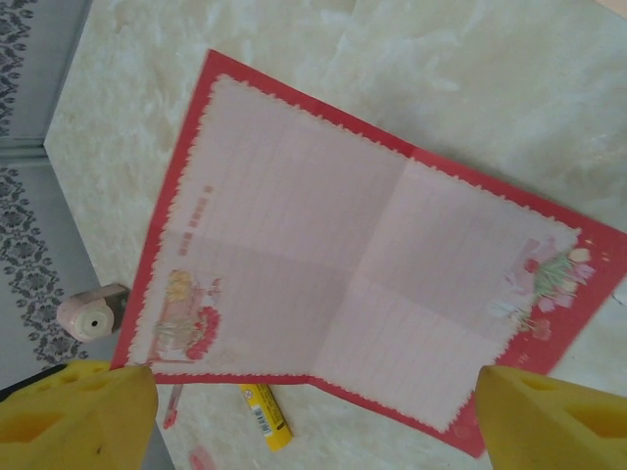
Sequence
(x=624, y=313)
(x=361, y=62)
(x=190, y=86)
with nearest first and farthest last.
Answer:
1. (x=624, y=313)
2. (x=361, y=62)
3. (x=190, y=86)

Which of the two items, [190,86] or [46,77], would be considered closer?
[190,86]

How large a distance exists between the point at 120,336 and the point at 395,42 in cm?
23.0

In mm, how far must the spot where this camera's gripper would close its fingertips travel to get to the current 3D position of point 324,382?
178

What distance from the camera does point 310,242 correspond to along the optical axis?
0.721ft

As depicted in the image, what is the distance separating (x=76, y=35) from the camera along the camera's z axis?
1.772 feet

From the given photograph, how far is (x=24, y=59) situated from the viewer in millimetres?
546

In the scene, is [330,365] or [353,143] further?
[330,365]

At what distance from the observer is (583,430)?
0.062 metres

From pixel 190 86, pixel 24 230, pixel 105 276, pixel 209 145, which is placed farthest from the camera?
pixel 24 230

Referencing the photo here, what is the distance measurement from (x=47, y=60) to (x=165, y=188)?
1.831ft

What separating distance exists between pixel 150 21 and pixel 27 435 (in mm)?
432

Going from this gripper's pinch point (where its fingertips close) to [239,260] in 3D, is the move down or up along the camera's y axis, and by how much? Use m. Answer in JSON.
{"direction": "up", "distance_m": 0.024}

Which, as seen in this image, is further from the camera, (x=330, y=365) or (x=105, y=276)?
(x=105, y=276)

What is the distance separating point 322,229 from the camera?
0.220m

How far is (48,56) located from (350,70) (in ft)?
1.730

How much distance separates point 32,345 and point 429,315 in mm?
671

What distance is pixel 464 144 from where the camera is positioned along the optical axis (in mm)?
226

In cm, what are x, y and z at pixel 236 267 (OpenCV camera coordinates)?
(-4.1, 1.5, 20.5)

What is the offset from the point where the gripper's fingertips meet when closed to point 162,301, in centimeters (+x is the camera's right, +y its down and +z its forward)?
(-7.6, -0.4, 9.9)

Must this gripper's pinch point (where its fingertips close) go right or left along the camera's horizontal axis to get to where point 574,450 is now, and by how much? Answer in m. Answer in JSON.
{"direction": "right", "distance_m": 0.041}

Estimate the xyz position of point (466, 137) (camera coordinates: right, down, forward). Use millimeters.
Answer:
(90, -60, 225)

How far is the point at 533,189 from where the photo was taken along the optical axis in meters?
0.209

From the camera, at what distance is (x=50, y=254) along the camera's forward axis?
690 mm

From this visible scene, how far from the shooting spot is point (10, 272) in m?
0.641

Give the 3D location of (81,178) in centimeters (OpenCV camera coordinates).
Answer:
(-36.4, -9.5, 60.0)

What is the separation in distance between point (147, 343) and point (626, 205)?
247mm
